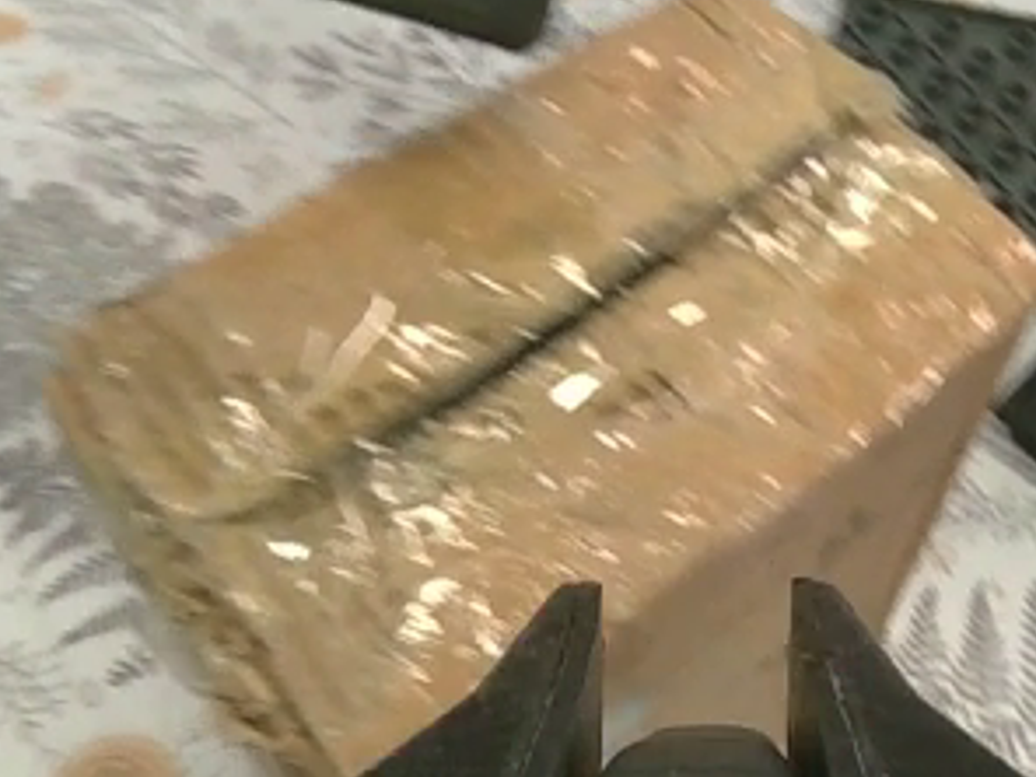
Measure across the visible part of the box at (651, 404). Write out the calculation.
Actual size ≈ 16.5 cm
Opposite edges: (194, 657), (1000, 213)
Size in the image = sqrt((1000 - 194)^2 + (657 - 213)^2) = 920 px
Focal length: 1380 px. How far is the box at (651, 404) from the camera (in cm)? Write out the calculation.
Distance = focal length * actual size / size in the image = 1380 * 16.5 / 920 = 24.8 cm
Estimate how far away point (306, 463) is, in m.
0.23
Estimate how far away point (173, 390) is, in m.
0.23
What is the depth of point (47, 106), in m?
0.56
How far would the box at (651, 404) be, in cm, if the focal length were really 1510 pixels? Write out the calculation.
Distance = focal length * actual size / size in the image = 1510 * 16.5 / 920 = 27.1 cm
